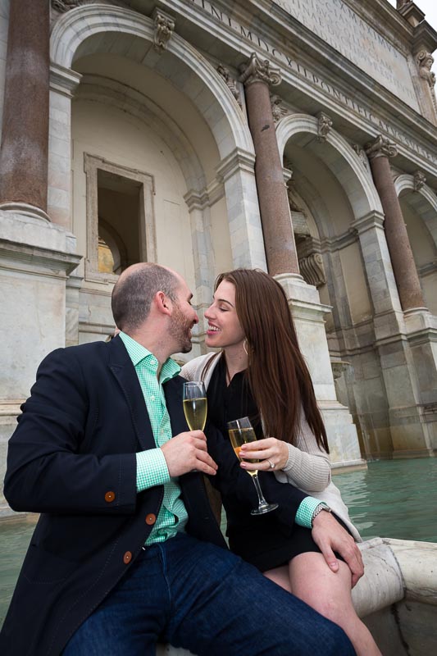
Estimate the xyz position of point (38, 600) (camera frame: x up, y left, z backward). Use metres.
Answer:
(-0.67, 0.44, -1.06)

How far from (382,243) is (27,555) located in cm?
1134

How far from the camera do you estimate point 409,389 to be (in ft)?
32.3

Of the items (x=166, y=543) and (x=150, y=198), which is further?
(x=150, y=198)

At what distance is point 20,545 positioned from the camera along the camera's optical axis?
3.00 meters

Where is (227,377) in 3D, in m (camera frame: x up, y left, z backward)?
(-0.23, -0.04, -2.05)

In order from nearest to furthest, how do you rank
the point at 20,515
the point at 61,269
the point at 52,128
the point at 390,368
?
the point at 20,515, the point at 61,269, the point at 52,128, the point at 390,368

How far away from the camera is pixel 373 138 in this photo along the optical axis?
11.6m

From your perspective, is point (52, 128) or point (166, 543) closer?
point (166, 543)

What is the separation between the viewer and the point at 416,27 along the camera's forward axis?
15.0m

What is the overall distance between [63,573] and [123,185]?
29.9 ft

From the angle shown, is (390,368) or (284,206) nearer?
(284,206)

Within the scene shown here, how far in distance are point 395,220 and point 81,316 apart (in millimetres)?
8369

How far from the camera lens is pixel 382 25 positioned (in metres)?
14.3

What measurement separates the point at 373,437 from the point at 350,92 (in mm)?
8617

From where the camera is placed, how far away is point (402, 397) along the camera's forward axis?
391 inches

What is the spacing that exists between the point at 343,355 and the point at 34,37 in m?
9.11

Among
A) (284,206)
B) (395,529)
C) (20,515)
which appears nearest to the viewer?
(395,529)

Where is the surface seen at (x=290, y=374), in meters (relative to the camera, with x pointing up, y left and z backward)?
(-0.20, -0.30, -1.84)

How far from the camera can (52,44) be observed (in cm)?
641

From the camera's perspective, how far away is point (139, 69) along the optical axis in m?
8.45

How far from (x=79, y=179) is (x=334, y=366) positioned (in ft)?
22.7

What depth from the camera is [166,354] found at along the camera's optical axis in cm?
167
